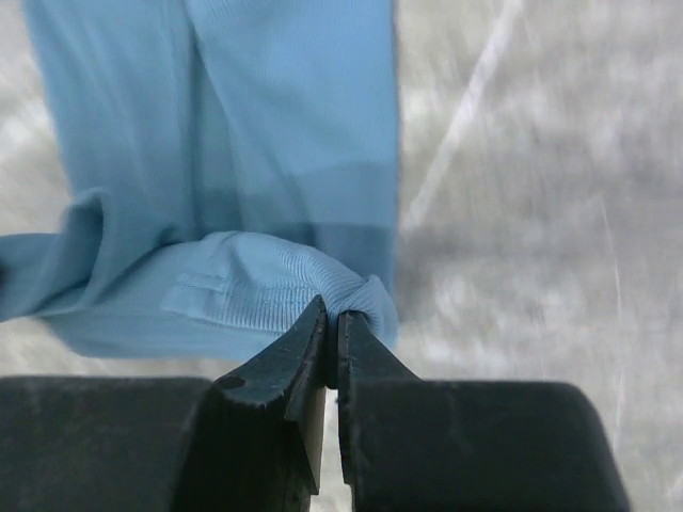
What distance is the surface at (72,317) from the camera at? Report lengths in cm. 19.3 centimeters.
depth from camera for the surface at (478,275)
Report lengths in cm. 23.1 centimeters.
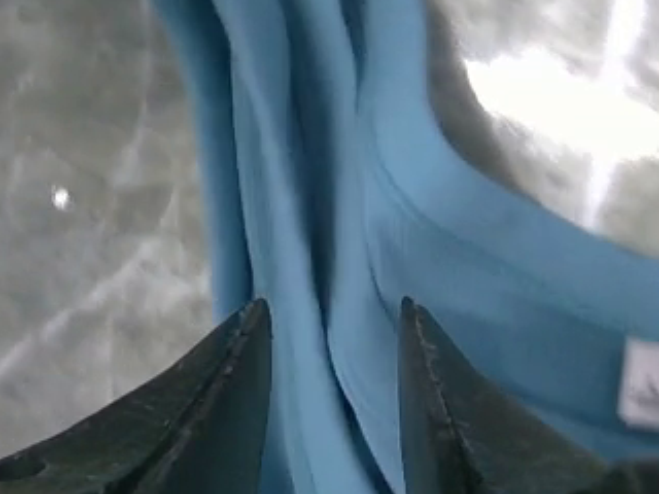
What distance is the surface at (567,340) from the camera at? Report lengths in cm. 17.0 centimeters.
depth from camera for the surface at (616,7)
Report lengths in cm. 16.1 centimeters.
